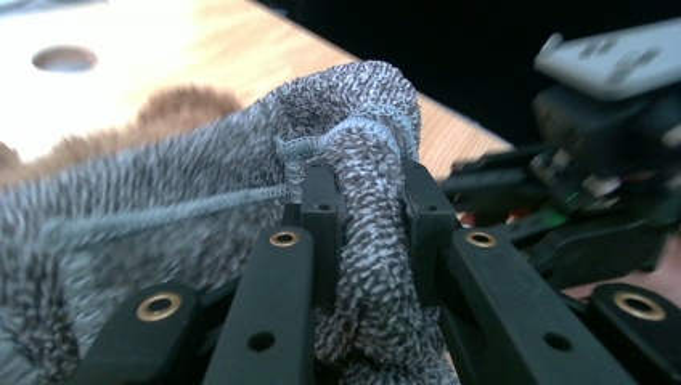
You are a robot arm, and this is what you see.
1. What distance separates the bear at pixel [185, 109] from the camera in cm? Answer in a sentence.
The distance between the lens and the bear at pixel [185, 109] is 29.5 centimetres.
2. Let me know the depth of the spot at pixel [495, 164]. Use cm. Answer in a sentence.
The z-distance from the camera to the spot at pixel [495, 164] is 17.8 centimetres.
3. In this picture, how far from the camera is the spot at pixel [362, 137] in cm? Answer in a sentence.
The scene depth at the spot at pixel [362, 137] is 10.4 centimetres.
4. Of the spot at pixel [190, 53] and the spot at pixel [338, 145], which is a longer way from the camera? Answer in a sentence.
Between the spot at pixel [190, 53] and the spot at pixel [338, 145], the greater distance from the camera belongs to the spot at pixel [190, 53].
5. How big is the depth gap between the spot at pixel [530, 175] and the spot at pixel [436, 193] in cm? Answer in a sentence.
From the viewpoint, the spot at pixel [530, 175] is farther than the spot at pixel [436, 193] by approximately 7.6 centimetres.
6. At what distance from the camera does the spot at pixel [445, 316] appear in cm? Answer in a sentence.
From where the picture was taken, the spot at pixel [445, 316] is about 7.9 centimetres away.
